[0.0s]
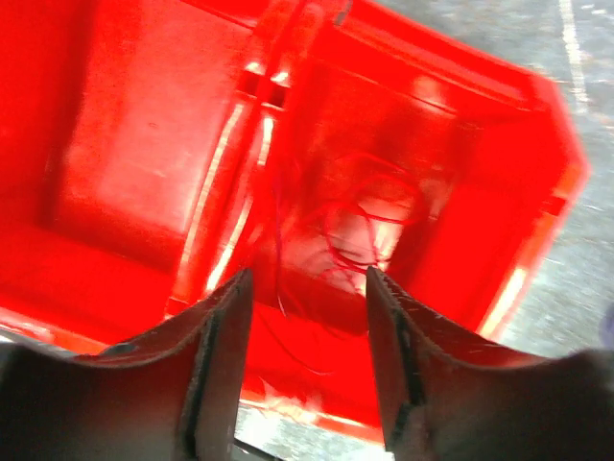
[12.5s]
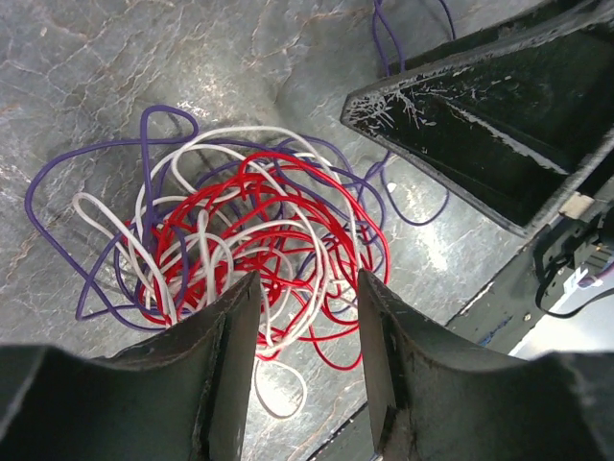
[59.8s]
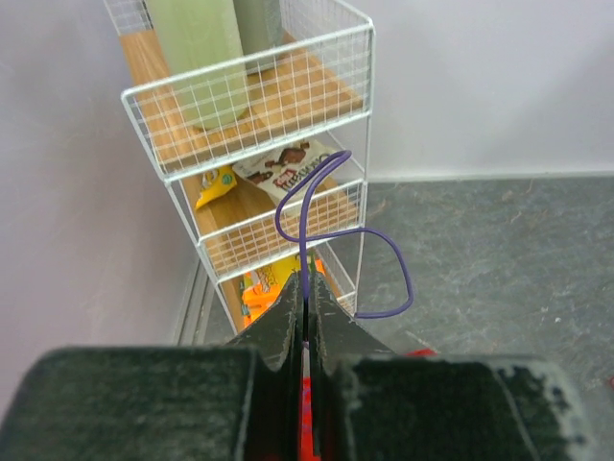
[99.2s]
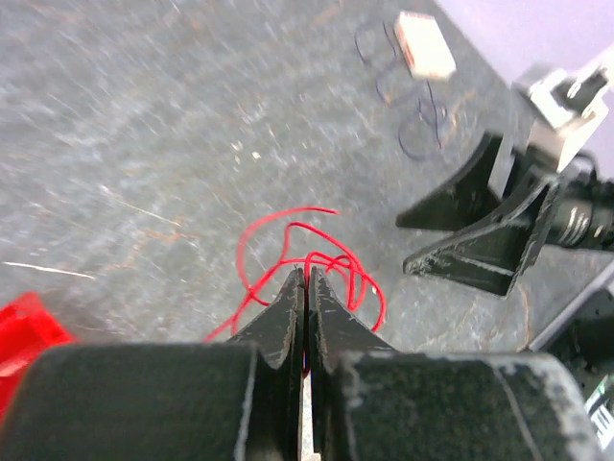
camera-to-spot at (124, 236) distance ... 352 millimetres
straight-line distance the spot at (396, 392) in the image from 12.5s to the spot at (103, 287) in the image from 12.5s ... 139 millimetres
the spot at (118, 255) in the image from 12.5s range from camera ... 162 millimetres
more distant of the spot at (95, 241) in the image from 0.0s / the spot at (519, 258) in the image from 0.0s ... the spot at (95, 241) in the image from 0.0s
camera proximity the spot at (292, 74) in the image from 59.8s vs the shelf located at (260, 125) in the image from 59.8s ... the shelf located at (260, 125) in the image from 59.8s
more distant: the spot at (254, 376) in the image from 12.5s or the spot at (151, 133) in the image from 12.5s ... the spot at (254, 376) in the image from 12.5s
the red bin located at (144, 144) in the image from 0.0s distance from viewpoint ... 205 millimetres
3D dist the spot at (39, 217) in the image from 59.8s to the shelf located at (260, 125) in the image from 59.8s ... 262 millimetres
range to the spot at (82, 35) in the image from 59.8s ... 463 millimetres
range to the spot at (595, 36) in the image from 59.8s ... 649 millimetres
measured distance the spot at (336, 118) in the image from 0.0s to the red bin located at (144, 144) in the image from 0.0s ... 106 millimetres
